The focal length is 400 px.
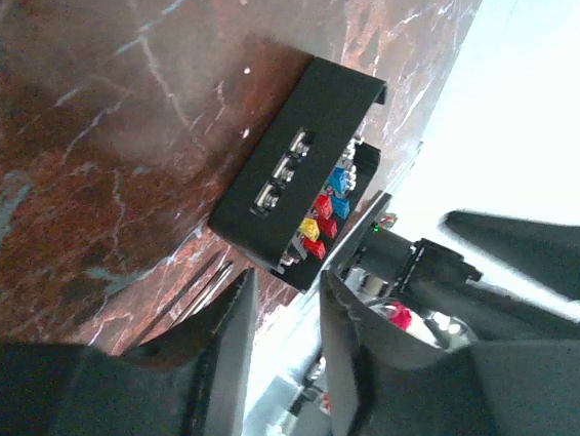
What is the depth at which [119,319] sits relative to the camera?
13.1 centimetres

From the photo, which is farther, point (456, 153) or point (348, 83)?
point (456, 153)

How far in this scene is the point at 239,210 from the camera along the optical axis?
150 millimetres

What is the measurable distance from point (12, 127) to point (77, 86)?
0.048 feet

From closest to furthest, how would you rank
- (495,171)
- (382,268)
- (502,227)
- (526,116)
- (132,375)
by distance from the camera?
1. (132,375)
2. (502,227)
3. (382,268)
4. (526,116)
5. (495,171)

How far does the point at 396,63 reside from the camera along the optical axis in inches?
11.58

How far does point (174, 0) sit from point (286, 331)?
34.9 centimetres

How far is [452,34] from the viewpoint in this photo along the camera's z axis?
453mm

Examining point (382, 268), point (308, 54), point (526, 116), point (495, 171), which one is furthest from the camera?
point (495, 171)

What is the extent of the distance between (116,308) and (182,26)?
85 millimetres

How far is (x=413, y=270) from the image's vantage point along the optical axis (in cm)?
47.3

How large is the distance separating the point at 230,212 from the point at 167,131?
4.8 centimetres

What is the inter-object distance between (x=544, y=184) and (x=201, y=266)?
712 millimetres

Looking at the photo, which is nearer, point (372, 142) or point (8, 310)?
point (8, 310)

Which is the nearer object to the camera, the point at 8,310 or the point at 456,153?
the point at 8,310

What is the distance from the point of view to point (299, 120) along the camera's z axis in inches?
6.21

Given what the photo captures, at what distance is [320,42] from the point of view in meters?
0.168

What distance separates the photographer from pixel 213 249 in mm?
170

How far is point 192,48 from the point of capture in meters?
0.103

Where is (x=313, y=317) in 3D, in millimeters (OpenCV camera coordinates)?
(28, 120, 483)

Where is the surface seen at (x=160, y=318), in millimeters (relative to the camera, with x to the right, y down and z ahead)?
(-51, 39, 156)

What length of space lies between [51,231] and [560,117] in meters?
0.731

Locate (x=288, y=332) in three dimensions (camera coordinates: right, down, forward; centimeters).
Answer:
(-0.2, 11.7, 40.8)
